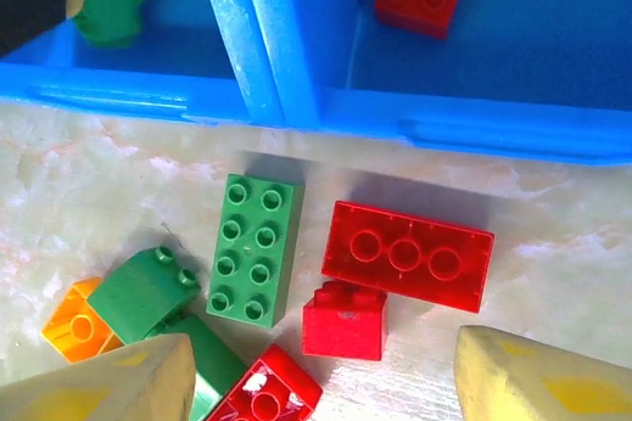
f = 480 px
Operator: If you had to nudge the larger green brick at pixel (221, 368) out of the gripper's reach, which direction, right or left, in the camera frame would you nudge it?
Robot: left
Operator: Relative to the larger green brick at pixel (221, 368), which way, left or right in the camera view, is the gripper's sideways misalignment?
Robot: right
